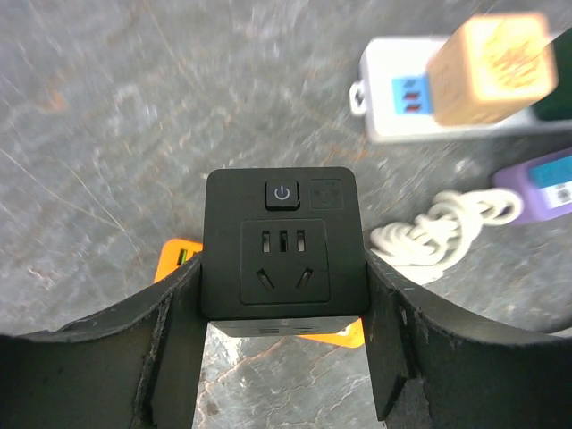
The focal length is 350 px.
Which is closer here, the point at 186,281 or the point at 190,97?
the point at 186,281

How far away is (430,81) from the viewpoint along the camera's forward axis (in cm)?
27.4

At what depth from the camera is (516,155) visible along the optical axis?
312 millimetres

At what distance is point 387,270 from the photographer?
0.397 ft

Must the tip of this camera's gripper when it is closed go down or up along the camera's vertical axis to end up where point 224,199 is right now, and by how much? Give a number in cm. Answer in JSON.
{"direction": "up", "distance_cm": 2.5}

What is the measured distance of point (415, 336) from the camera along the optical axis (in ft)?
0.272

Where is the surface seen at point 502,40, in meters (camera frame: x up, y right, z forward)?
(0.113, 0.136, 0.223)

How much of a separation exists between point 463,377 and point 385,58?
0.272m

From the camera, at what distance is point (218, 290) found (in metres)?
0.122

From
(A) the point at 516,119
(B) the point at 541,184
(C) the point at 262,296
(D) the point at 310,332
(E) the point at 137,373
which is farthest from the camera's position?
(A) the point at 516,119

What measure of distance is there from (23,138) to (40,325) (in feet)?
0.494

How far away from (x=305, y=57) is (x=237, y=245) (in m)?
0.237

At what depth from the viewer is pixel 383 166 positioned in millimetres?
301

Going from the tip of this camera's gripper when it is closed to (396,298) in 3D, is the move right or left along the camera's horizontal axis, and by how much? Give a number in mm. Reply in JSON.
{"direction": "right", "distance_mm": 31}

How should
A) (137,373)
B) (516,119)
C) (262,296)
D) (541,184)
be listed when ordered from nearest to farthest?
(137,373) < (262,296) < (541,184) < (516,119)

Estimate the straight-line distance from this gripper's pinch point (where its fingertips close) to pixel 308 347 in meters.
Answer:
0.158

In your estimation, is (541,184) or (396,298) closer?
(396,298)

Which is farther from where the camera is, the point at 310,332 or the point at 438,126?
the point at 438,126

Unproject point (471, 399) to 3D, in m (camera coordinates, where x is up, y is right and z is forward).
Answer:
(-0.032, 0.031, 0.060)

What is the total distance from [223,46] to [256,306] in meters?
0.258

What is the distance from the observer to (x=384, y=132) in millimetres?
276

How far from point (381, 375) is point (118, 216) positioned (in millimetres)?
243

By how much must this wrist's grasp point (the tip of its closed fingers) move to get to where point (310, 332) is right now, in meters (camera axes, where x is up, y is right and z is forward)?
(-0.032, 0.010, 0.002)

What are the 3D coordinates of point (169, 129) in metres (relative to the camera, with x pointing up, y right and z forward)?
(0.072, -0.101, 0.291)

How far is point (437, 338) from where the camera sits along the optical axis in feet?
0.230

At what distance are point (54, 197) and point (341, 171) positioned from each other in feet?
0.822

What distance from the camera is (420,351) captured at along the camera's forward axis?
80mm
